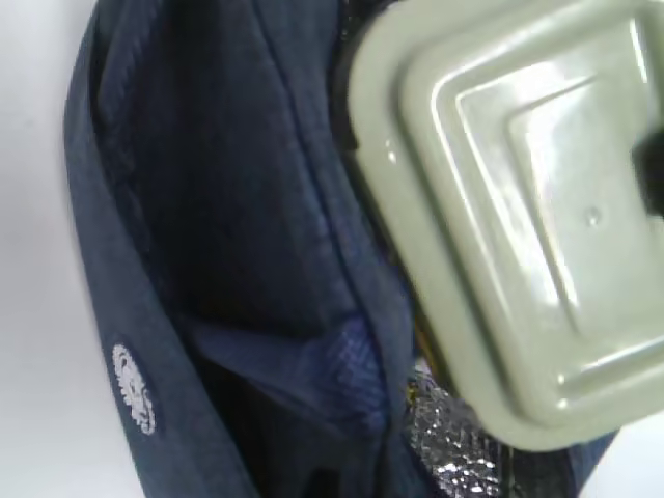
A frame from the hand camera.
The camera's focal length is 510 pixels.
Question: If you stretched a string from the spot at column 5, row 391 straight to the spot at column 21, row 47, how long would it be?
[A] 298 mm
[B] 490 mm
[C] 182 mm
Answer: C

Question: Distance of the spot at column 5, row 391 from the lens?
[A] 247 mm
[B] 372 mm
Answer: A

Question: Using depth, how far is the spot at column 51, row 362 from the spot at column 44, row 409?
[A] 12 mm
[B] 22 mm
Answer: B

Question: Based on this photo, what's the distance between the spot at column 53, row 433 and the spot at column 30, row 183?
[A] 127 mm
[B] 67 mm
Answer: A

